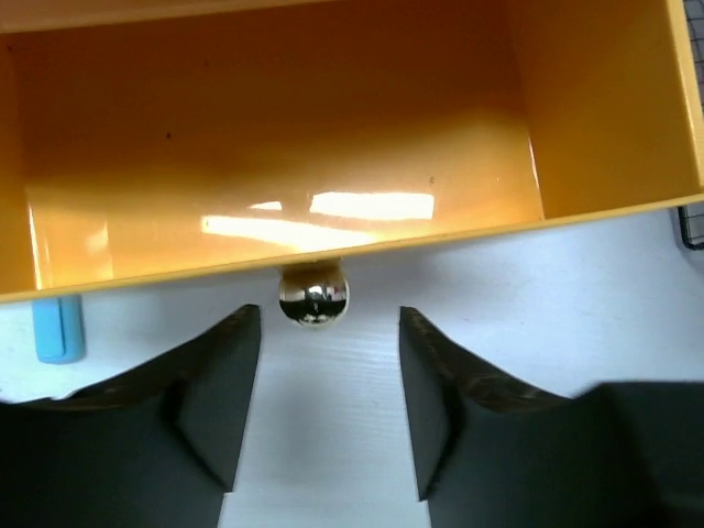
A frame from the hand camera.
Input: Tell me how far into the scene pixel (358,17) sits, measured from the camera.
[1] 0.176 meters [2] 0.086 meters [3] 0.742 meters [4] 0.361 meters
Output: [1] 0.176 meters
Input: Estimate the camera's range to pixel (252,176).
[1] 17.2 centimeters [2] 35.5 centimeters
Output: [1] 17.2 centimeters
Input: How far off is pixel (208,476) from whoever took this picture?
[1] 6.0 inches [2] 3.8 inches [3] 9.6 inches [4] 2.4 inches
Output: [2] 3.8 inches
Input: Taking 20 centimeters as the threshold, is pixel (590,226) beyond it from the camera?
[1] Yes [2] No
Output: [1] Yes
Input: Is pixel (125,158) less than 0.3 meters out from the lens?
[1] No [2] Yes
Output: [2] Yes
